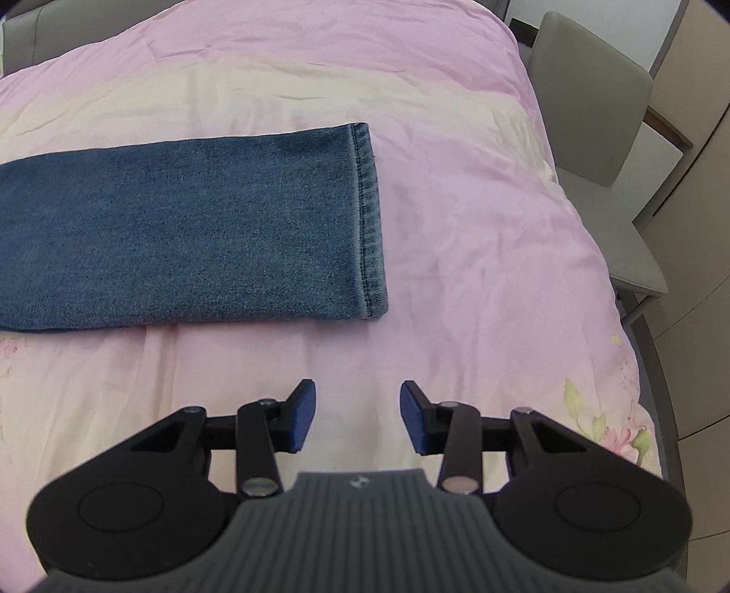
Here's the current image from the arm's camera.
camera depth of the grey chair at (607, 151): 68 centimeters
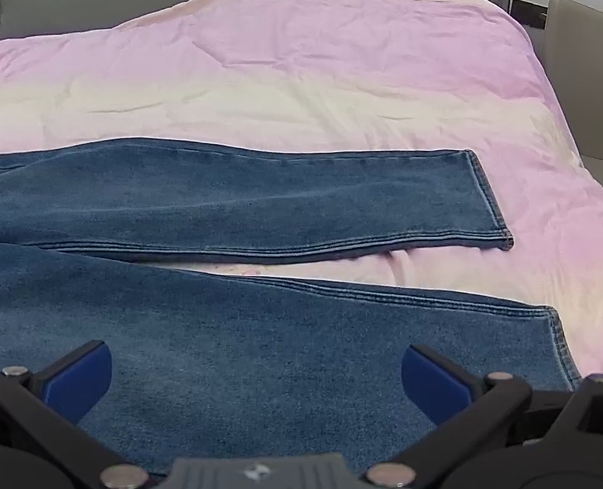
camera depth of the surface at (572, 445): 6 centimeters
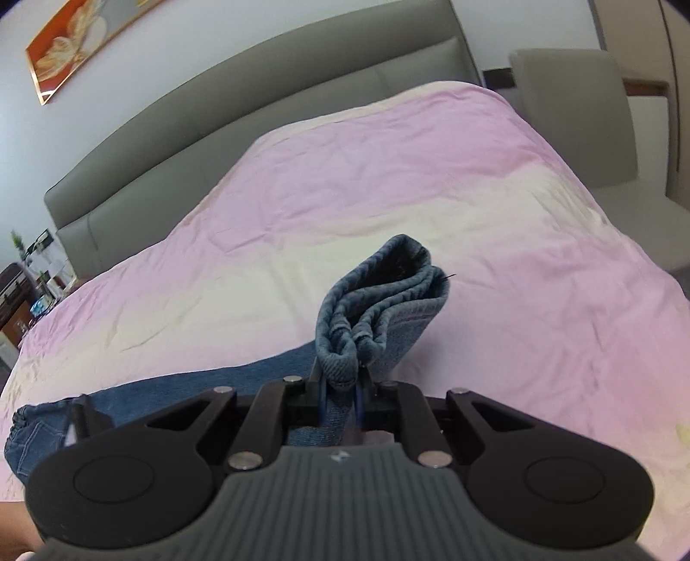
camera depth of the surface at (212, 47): 83 centimeters
